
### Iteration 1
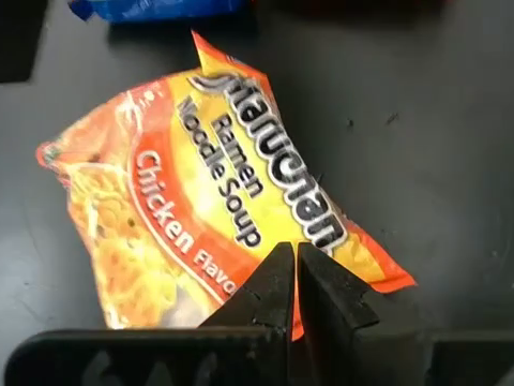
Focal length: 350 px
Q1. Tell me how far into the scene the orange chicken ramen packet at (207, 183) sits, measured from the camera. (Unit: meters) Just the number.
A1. 0.131


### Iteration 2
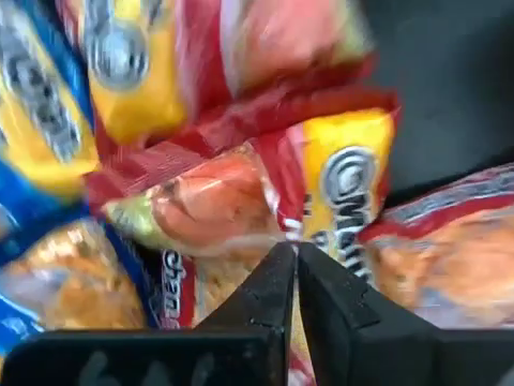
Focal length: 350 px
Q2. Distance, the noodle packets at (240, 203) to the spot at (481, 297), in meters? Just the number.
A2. 0.095

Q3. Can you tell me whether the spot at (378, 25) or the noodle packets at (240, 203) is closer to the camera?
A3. noodle packets at (240, 203)

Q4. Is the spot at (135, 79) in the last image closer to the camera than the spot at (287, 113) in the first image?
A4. Yes.

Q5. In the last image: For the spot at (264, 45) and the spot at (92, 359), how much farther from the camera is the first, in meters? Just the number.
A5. 0.090

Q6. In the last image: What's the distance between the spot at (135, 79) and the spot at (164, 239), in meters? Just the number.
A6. 0.059

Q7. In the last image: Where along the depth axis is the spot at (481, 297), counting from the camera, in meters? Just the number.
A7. 0.124

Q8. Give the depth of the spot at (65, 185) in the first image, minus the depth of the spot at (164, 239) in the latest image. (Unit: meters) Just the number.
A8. 0.037

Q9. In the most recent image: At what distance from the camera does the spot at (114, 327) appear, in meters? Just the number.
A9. 0.147

